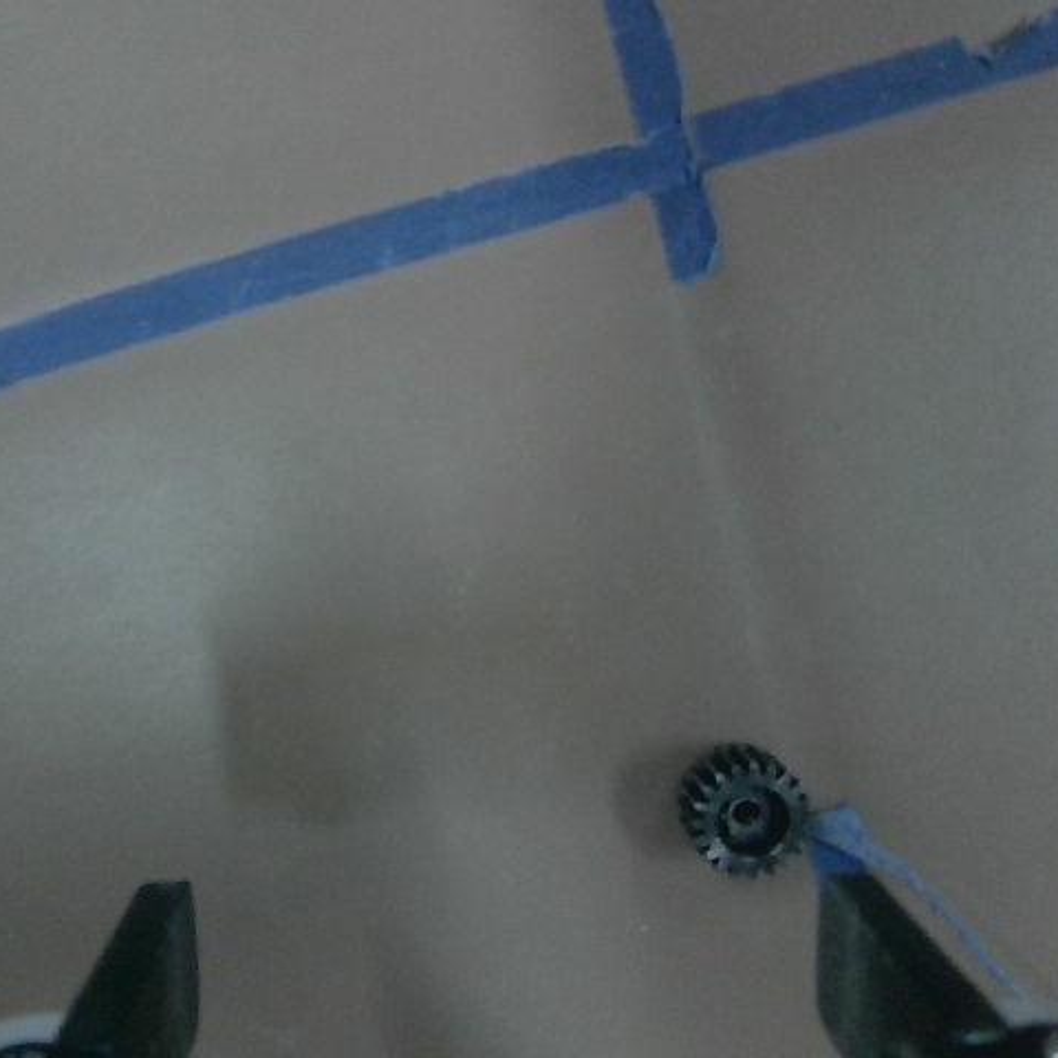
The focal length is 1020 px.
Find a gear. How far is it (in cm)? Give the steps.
Pixel: (746, 805)
Endpoints: (703, 756), (781, 860)
Size in pixels = sqrt((781 - 703)^2 + (860 - 756)^2) = 130 px
Real size ≈ 2.4 cm
Distance from the camera = focal length * real size / size in pixels = 1020 * 2.4 / 130 = 18.8 cm
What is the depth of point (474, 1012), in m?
0.195
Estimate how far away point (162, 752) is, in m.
0.188
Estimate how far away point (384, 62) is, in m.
0.175
